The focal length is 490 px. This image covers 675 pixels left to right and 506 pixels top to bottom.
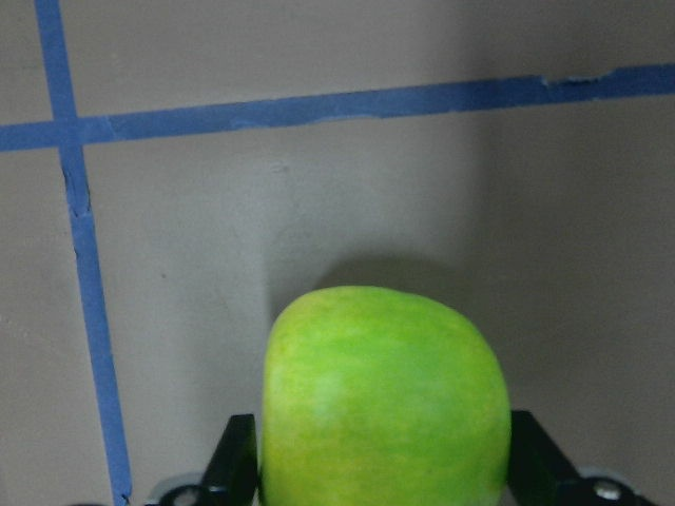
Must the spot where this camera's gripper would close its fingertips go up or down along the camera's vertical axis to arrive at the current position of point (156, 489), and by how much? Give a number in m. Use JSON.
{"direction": "down", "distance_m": 0.044}

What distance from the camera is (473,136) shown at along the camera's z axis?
17.2 cm

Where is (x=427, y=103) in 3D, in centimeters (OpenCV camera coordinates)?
(3.1, -5.3, 17.2)

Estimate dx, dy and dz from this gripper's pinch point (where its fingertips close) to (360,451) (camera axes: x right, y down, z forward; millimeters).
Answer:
(-8, -11, -44)

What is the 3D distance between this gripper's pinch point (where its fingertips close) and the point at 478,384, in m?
0.047

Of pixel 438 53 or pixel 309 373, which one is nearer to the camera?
pixel 309 373

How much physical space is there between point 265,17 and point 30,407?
188 mm

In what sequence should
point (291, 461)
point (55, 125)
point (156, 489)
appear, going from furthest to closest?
point (156, 489)
point (55, 125)
point (291, 461)

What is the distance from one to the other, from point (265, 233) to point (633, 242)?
13.3 centimetres

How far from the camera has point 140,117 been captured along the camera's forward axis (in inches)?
7.21

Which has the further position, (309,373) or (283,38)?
(283,38)

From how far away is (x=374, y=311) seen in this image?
13.1 centimetres

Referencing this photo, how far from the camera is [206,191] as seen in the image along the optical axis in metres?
0.185

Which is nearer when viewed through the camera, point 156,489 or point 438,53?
point 438,53

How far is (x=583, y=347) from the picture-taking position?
0.181 metres

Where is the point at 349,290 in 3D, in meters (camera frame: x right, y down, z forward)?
(0.003, 0.010, 0.144)

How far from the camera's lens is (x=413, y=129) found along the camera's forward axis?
0.174 metres

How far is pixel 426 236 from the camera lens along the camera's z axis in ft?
0.590

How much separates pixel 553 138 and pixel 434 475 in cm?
11.9

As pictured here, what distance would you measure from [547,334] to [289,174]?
11.3cm

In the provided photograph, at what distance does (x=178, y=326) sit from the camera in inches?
7.72

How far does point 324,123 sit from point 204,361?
0.345 ft

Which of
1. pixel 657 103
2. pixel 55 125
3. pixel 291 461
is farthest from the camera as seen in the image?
pixel 55 125

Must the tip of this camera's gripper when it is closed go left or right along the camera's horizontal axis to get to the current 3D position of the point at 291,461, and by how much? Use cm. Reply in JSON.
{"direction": "left", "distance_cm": 2.4}

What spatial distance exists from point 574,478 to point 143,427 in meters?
0.167

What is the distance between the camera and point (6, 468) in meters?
0.216

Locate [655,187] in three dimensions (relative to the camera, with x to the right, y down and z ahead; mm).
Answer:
(109, -24, 169)
